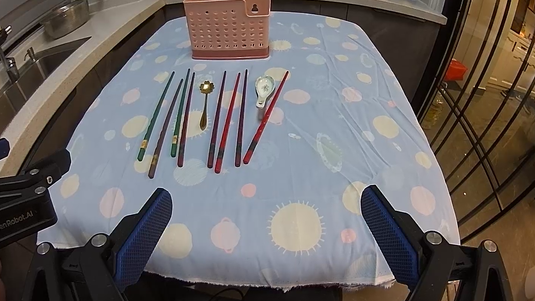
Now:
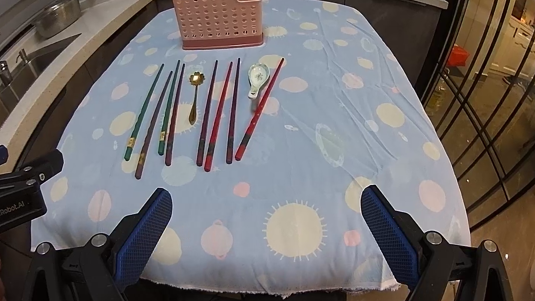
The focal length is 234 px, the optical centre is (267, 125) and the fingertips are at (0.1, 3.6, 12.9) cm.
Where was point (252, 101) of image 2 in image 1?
[259, 110]
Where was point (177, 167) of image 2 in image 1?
[188, 168]
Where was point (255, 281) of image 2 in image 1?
[260, 274]
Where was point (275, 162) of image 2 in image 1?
[279, 166]
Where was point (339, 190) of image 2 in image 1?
[336, 193]
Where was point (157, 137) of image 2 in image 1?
[170, 140]
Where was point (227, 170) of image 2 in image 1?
[235, 173]
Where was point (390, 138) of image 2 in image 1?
[385, 147]
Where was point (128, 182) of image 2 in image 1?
[141, 181]
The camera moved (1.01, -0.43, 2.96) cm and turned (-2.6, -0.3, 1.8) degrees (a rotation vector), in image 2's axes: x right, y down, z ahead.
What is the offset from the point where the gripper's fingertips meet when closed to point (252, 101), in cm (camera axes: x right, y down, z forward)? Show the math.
In image 1: (259, 110)
Lens distortion: small
Without the rotation = (259, 110) rotated by (2.6, 0.3, -1.8) degrees = (260, 100)
Disparity in x = 260 − 252 = 8 px, too small to triangulate
Depth ≈ 36.8 cm
Right of the camera = (x − centre x) × depth / focal length = (252 − 267) × 36.8 / 234 = -2.4 cm
Down from the camera = (y − centre y) × depth / focal length = (101 − 125) × 36.8 / 234 = -3.8 cm
Offset = (right, down, depth) − fingertips = (-2.4, -3.8, 36.8) − (0.1, 3.6, 12.9) = (-2.5, -7.4, 23.9) cm
If I closed now, would that point be between the fingertips? no
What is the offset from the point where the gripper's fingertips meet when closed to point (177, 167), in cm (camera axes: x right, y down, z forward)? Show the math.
In image 1: (188, 168)
Lens distortion: too large to triangulate
Depth ≈ 28.7 cm
Right of the camera ≈ -11.9 cm
Down from the camera ≈ 5.5 cm
Offset = (right, down, depth) − fingertips = (-11.9, 5.5, 28.7) − (0.1, 3.6, 12.9) = (-12.0, 1.9, 15.8) cm
If I closed now, would that point be between the fingertips? no
